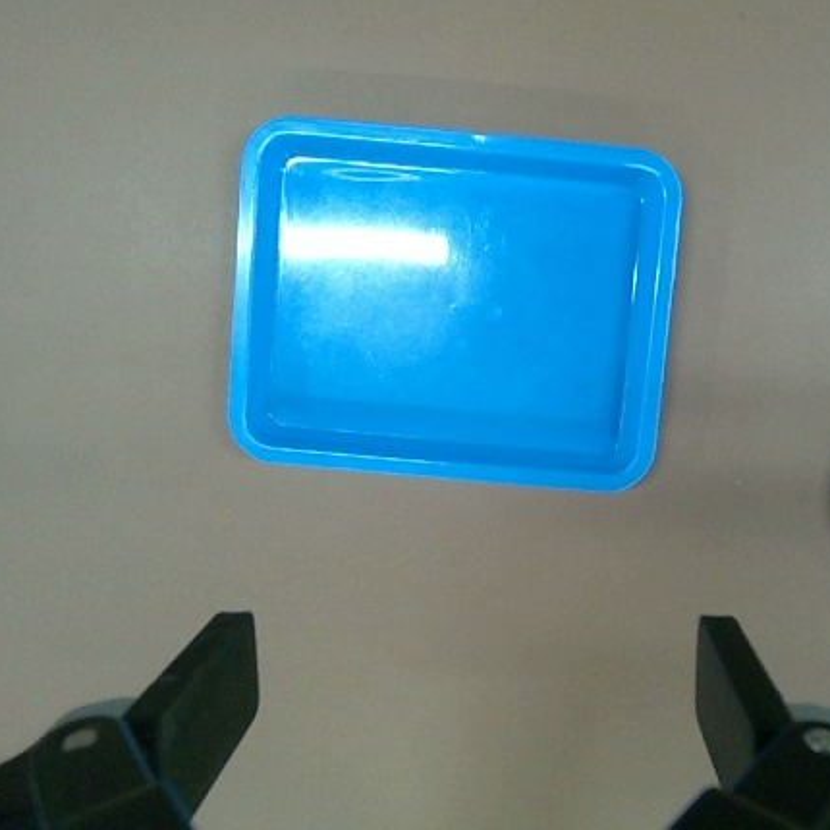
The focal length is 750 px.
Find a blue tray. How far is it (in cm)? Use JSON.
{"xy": [454, 294], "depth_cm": 59.7}
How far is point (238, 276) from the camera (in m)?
0.570
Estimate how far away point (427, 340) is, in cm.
60.0
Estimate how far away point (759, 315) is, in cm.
60.5
